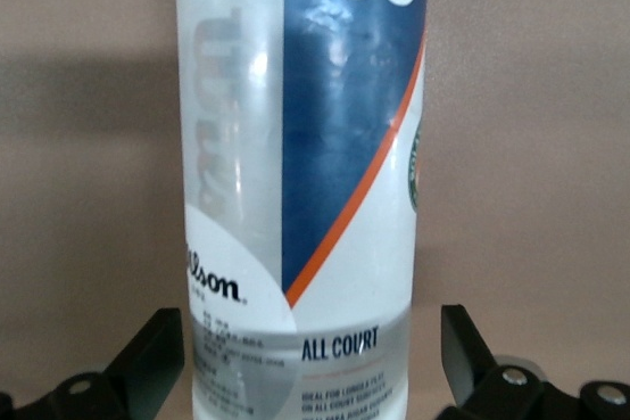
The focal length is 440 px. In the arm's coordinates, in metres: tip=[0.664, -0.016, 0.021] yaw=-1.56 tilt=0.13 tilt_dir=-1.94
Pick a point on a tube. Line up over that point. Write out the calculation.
Tube: at (313, 335)
Spot straight below the gripper: (312, 314)
Offset right in the picture ≈ -0.002 m
Offset up in the picture ≈ 0.020 m (measured parallel to the ground, though from here the point appears below the landing spot)
Picture right, in the arm's axes = (cos(yaw), sin(yaw)) = (cos(-1.56), sin(-1.56)) = (0.011, -1.000)
Picture up, in the arm's axes = (-sin(yaw), cos(yaw)) = (1.000, 0.011)
Move = offset right × picture right + offset up × picture up = -0.002 × (0.011, -1.000) + 0.020 × (1.000, 0.011) = (0.020, 0.002) m
Goal = tip + move = (0.664, -0.016) + (0.020, 0.002) = (0.684, -0.014) m
Distance to move = √(0.020² + 0.002²) = 0.02010 m
Lined up already (within 0.02 m)? 0.02010 ≥ 0.02, so no
